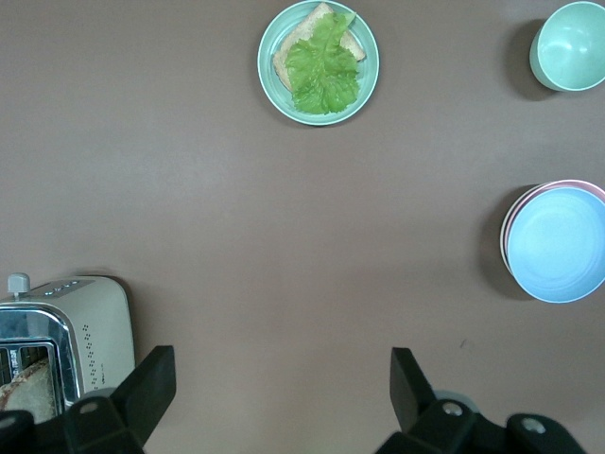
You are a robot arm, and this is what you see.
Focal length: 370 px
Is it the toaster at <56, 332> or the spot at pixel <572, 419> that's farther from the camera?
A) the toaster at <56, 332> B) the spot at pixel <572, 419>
B

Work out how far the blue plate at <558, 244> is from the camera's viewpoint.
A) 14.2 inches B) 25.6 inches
B

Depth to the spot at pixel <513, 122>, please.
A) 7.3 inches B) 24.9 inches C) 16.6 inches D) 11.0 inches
B

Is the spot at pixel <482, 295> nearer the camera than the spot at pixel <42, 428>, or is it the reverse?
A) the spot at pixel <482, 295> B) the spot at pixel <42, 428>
B

